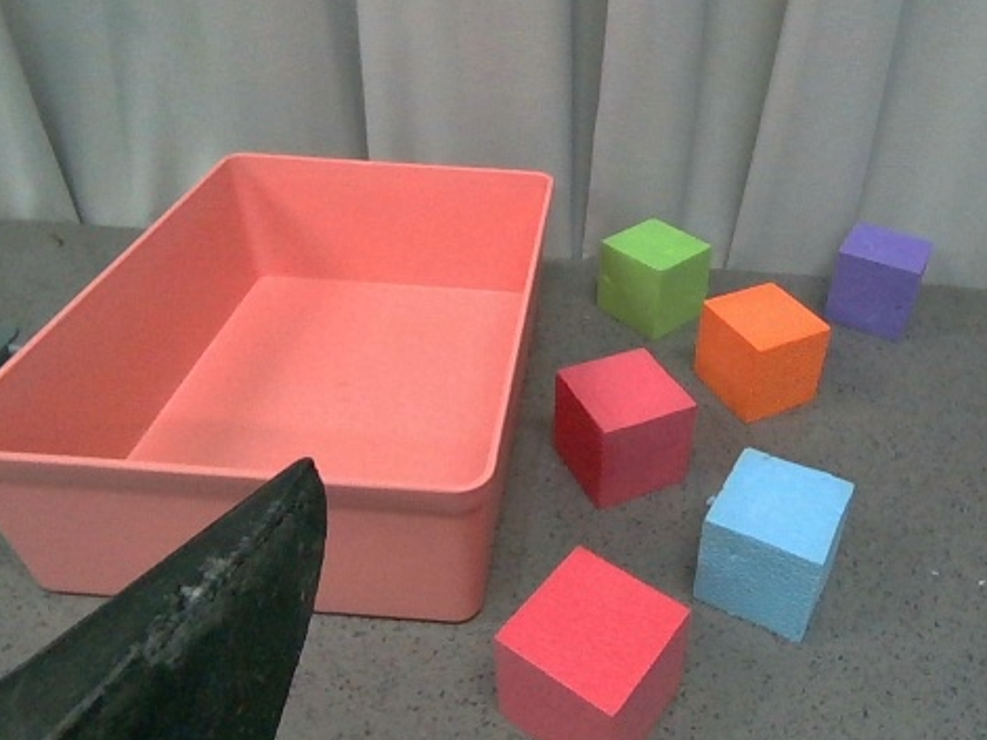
I'm about to grab the light sky-blue foam cube at [772, 531]. How wide is it?
=> Approximately 6.0 centimetres.
Measure the straight-line distance from the red cube at [589, 653] to the light sky-blue foam cube at [772, 531].
=> Approximately 11.0 centimetres.
Work out which of the light sky-blue foam cube at [772, 531] and the red cube at [589, 653] is closer to the camera.
=> The red cube.
